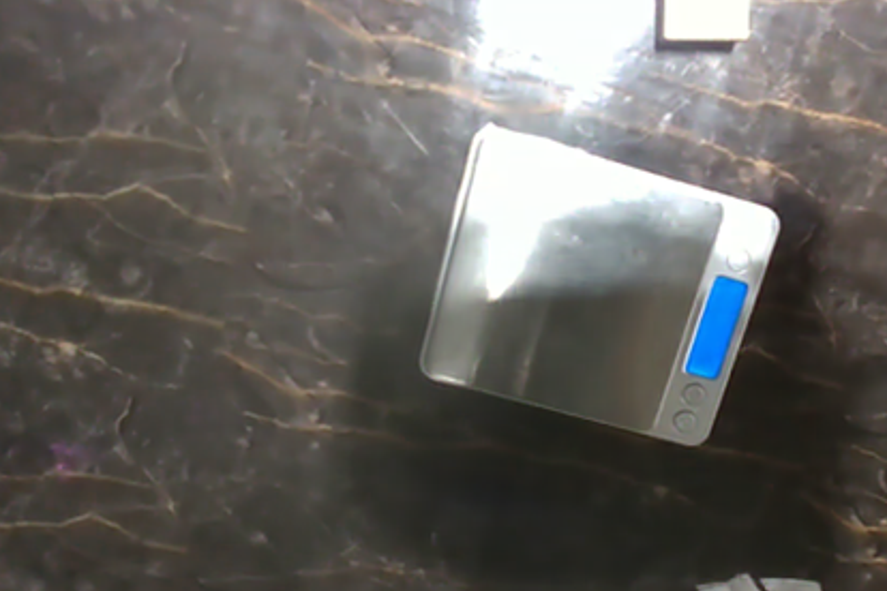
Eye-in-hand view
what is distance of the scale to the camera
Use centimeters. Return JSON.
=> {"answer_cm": 39.9}
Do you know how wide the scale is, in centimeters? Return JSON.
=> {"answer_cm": 12.9}
